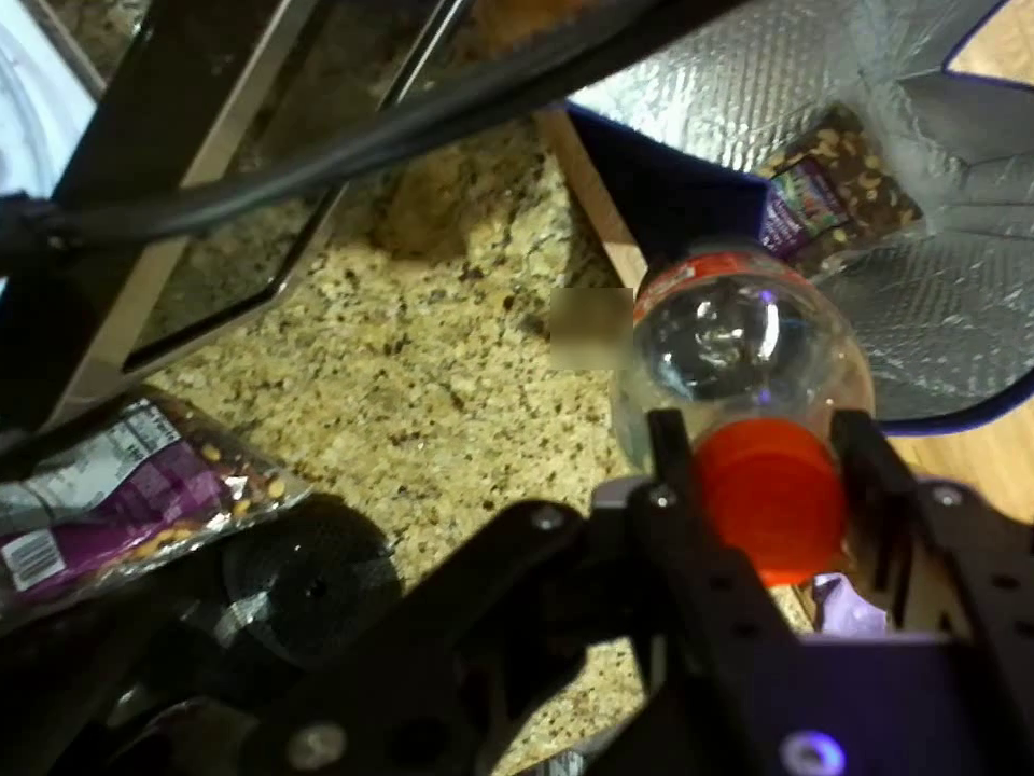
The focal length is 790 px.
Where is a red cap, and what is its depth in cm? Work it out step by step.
Position in the image: (762, 461)
Edges: (740, 422), (810, 575)
Apparent size = sqrt((810 - 740)^2 + (575 - 422)^2) = 168 px
Actual size ≈ 3.1 cm
Depth = focal length * actual size / apparent size = 790 * 3.1 / 168 = 14.6 cm
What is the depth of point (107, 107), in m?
0.253
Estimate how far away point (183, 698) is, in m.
0.488
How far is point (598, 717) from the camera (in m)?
0.669
